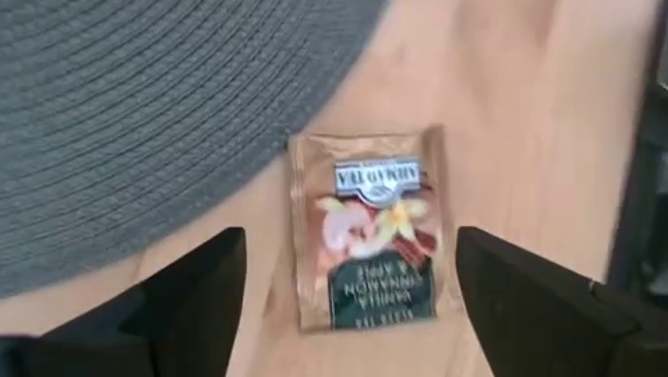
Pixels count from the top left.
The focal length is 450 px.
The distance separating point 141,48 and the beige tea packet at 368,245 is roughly 108 mm.
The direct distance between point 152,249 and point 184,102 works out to 52 mm.
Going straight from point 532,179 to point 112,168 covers 169 mm.
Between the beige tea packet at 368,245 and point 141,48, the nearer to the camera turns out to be point 141,48.
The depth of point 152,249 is 153 mm.
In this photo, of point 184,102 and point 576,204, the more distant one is point 576,204.
